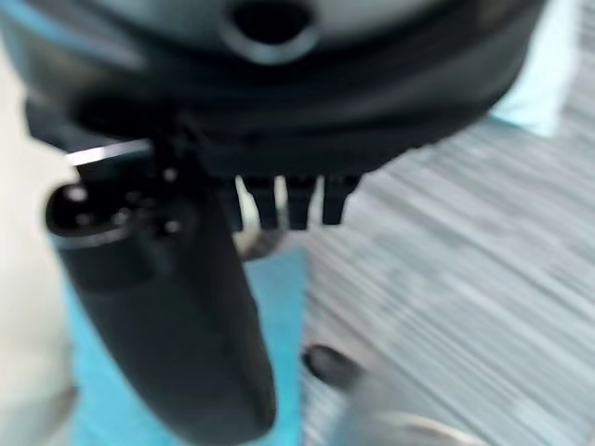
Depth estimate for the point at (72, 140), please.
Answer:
about 5.8 cm
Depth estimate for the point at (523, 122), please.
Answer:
about 58.8 cm
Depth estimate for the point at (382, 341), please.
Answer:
about 55.8 cm
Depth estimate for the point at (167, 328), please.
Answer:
about 7.9 cm
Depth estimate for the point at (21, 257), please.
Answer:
about 27.9 cm
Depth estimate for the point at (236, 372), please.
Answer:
about 9.4 cm
